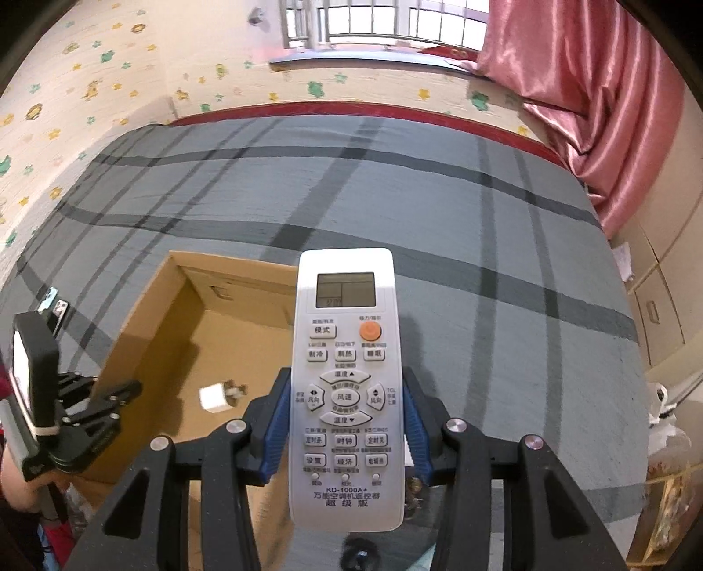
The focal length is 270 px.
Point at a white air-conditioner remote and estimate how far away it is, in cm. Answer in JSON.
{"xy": [345, 441], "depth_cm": 9.8}
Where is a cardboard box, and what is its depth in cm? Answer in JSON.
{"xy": [211, 319], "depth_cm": 33.9}
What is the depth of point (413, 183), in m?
0.49
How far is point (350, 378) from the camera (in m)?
0.11
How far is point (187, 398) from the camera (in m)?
0.28
